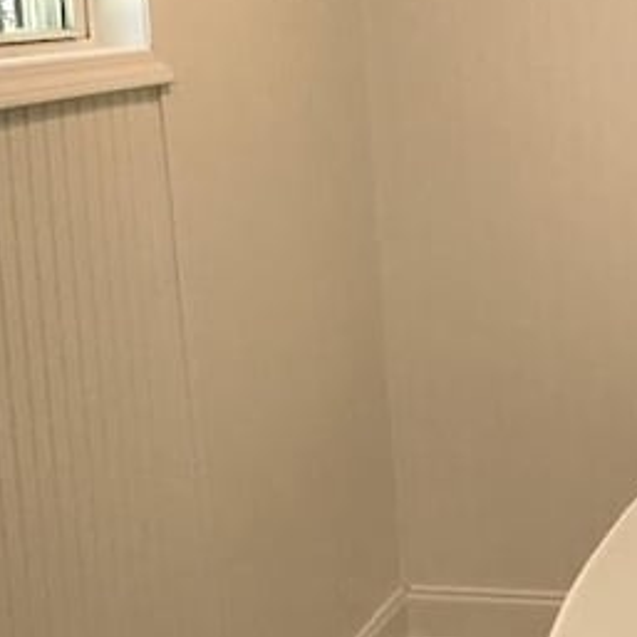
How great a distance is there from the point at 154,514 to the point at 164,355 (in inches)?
10.0

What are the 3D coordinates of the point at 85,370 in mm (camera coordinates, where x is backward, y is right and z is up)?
(-2591, -343, -76)

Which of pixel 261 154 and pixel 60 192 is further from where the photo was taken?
pixel 261 154

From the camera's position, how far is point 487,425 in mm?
3938

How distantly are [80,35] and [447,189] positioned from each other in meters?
1.27

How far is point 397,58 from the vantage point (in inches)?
151

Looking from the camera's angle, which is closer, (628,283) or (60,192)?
(60,192)

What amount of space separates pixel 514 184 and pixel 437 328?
0.38 meters

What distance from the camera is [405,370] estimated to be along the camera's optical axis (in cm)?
397

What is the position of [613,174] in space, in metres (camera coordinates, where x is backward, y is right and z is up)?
(-3.71, 0.64, 0.31)

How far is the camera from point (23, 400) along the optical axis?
7.94ft

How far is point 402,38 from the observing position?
382 cm

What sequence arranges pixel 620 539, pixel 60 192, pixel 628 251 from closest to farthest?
pixel 60 192 < pixel 620 539 < pixel 628 251

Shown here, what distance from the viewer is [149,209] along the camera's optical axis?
9.11 feet

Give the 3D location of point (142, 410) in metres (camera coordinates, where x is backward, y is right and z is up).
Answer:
(-2.76, -0.28, -0.14)

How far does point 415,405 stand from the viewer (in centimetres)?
398

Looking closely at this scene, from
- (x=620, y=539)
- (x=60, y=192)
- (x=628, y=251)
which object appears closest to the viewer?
(x=60, y=192)

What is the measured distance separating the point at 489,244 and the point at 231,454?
3.29 ft

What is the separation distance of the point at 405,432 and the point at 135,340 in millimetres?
1376

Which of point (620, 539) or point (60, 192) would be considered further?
point (620, 539)

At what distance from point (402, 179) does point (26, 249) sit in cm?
160

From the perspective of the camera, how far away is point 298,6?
3.44 metres

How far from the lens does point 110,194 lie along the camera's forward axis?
2649mm
